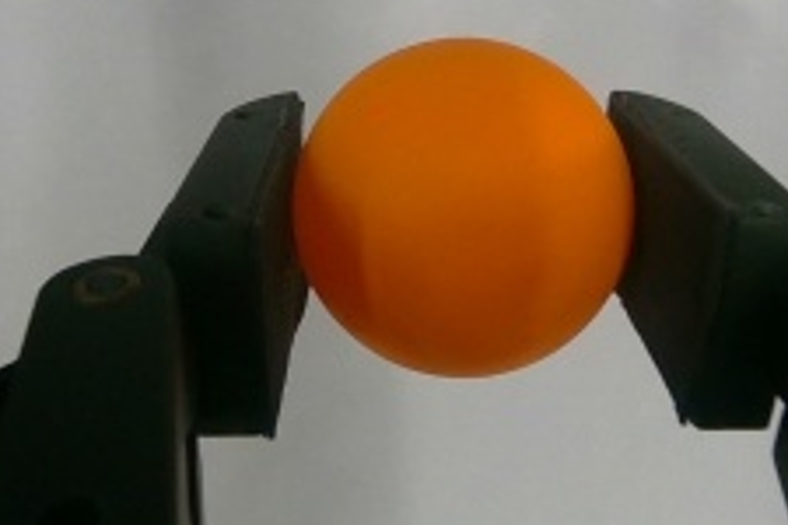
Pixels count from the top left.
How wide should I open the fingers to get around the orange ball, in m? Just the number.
0.041
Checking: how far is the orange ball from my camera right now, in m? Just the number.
0.085
